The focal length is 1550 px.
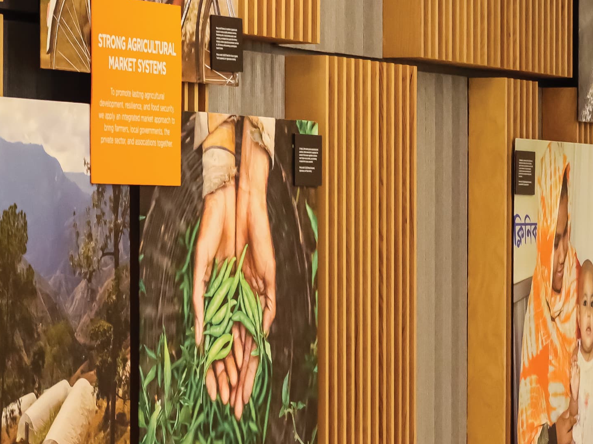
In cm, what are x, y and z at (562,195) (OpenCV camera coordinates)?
(92, -9, 535)

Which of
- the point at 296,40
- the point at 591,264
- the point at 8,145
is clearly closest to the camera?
the point at 8,145

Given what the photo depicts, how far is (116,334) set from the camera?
3.67 meters

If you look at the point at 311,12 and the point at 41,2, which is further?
the point at 311,12

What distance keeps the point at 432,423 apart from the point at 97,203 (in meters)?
1.75

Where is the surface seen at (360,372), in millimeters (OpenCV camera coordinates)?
(183, 433, 4489)

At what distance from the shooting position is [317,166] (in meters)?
4.26

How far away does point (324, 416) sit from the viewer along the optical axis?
4352 mm

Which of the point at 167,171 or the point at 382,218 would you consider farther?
the point at 382,218

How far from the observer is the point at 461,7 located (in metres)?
4.85

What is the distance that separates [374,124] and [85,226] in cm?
122

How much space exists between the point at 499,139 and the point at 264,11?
1.26m

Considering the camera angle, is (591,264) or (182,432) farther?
(591,264)

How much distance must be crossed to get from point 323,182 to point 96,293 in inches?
36.1

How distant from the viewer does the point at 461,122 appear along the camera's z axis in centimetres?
509

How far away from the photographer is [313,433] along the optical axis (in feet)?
14.0

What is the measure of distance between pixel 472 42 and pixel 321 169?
933 mm

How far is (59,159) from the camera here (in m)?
3.48

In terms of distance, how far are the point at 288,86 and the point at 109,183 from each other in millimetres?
866

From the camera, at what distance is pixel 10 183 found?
3355mm

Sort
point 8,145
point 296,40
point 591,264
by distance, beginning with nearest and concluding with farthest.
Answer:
point 8,145, point 296,40, point 591,264

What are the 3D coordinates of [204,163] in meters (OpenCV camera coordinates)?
(-0.23, -0.15, 3.90)

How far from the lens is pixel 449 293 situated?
197 inches
